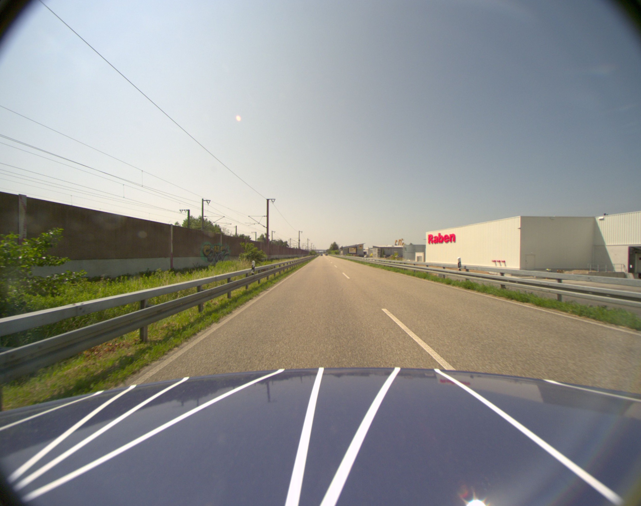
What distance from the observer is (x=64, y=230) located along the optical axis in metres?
8.88

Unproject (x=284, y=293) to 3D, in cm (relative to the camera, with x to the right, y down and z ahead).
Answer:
(-163, 162, 974)

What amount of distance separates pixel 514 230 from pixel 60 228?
147ft

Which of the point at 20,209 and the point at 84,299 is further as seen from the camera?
the point at 20,209

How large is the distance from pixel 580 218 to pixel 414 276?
36525mm

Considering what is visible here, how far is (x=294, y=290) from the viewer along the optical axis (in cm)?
1034

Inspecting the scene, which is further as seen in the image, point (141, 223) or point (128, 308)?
point (141, 223)

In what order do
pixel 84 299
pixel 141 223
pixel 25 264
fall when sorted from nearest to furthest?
1. pixel 25 264
2. pixel 84 299
3. pixel 141 223

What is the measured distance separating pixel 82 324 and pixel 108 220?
10.5 m

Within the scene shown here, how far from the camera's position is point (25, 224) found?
7.68 meters

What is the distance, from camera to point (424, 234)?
185 ft

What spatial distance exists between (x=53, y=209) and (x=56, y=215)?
0.72ft

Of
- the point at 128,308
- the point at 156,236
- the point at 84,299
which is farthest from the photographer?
the point at 156,236

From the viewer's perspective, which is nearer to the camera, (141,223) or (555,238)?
(141,223)

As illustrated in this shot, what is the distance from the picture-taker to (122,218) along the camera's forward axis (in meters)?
11.4

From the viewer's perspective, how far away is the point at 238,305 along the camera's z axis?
23.6 feet

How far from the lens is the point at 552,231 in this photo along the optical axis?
105 ft

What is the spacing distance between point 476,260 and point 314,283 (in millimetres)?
38817

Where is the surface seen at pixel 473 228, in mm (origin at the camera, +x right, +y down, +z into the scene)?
(27315, -4837, 40431)

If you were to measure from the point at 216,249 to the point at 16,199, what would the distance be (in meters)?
14.2

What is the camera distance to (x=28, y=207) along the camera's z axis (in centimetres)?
779

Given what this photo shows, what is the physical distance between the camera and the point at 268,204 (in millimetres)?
42338

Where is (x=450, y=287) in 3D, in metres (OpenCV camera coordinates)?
(5.91, 1.46, 10.34)
